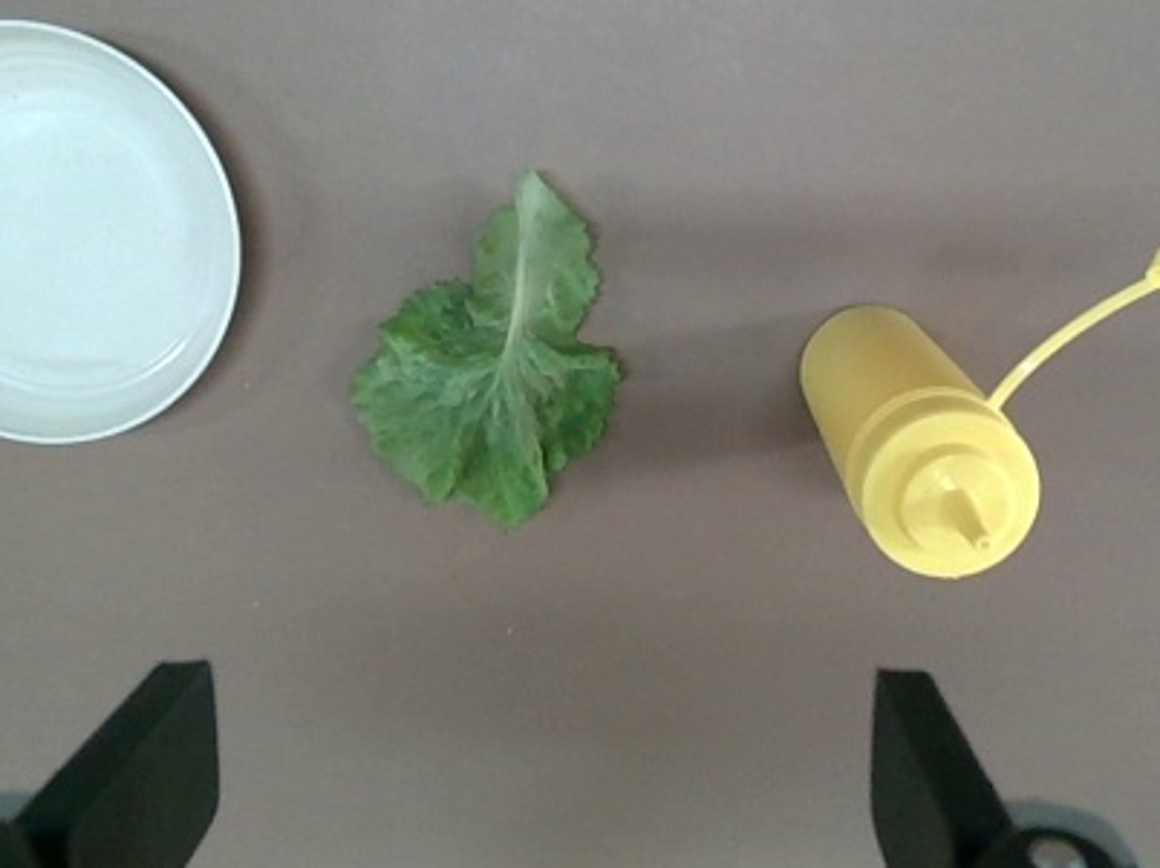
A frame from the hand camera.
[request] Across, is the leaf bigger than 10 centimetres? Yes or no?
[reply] yes
